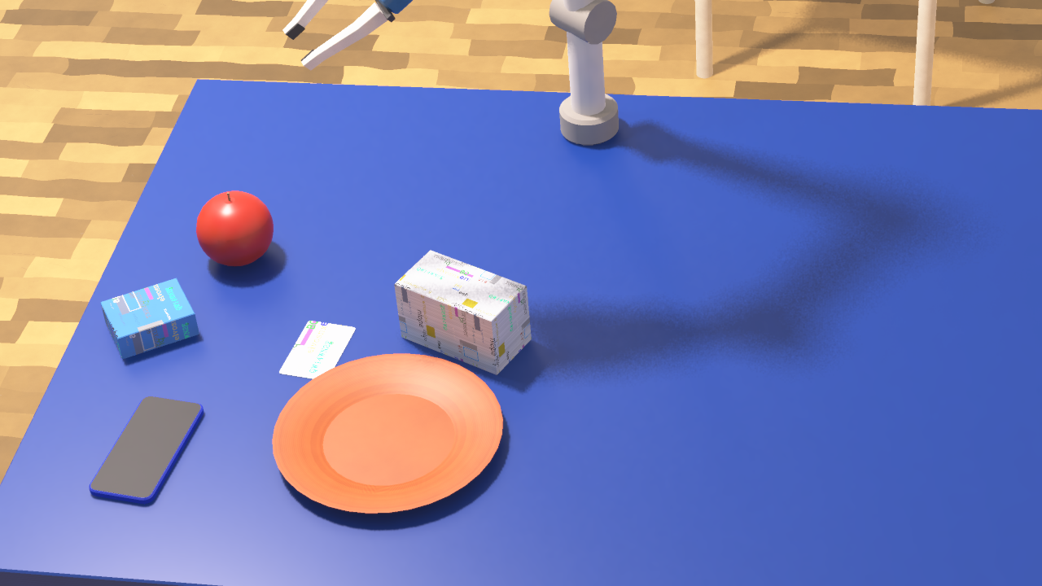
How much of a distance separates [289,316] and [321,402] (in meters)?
0.158

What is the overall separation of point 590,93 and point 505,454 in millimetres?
532

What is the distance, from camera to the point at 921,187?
7.895ft

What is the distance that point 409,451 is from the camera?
2.132 meters

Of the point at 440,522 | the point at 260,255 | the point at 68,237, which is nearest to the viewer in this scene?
the point at 440,522

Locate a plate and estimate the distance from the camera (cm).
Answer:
(387, 433), 215.3 cm

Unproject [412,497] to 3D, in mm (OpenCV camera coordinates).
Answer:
(-104, 195, 2069)

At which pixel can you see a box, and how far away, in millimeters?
[463,312], 2185 millimeters

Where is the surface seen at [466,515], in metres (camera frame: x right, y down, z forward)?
(-0.052, 0.212, 2.064)

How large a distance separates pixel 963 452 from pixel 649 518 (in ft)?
1.025

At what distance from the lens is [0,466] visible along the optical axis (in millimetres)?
3063

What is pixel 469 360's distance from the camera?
2.226m

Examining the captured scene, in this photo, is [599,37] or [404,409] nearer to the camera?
[404,409]

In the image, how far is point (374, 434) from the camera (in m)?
2.154

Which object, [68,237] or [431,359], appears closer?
[431,359]

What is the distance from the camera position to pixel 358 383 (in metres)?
2.204

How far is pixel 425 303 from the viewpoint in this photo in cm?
221.3

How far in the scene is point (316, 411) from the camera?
217.6 centimetres

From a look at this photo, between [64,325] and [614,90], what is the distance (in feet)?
3.319
